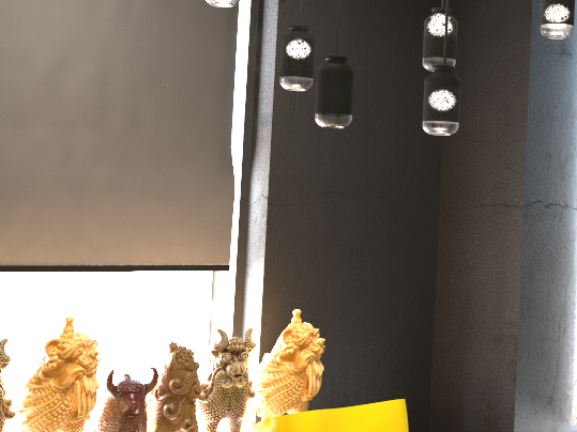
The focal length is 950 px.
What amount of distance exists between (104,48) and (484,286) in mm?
2302

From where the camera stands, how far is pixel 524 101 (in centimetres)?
477

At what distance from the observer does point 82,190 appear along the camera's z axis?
4564 millimetres

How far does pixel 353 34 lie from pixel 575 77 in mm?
1202

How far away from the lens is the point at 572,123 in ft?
16.1

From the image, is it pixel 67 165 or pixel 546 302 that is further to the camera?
pixel 546 302

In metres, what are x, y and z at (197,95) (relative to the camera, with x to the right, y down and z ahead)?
(-0.46, -0.62, 4.83)

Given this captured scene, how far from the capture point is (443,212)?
5326 mm

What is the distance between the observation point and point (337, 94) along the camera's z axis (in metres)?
3.01

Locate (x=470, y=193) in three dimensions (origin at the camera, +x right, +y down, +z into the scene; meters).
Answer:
(0.99, -0.13, 5.13)

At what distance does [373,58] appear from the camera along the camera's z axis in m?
5.08

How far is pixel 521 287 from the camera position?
478cm

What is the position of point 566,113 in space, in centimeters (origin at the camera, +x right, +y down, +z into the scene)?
(147, -54, 489)

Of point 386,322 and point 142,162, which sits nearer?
point 142,162

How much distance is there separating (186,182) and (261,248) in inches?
19.9

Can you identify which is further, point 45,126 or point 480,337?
point 480,337

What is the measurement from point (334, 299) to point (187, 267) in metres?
0.79

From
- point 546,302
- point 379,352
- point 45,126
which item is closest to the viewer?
point 45,126

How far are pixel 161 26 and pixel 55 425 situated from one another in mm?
1975

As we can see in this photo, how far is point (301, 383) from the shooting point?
443 centimetres

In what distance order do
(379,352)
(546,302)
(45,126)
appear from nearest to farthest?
(45,126) → (546,302) → (379,352)

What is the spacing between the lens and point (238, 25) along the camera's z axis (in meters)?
5.07

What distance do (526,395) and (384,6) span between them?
2.19 metres
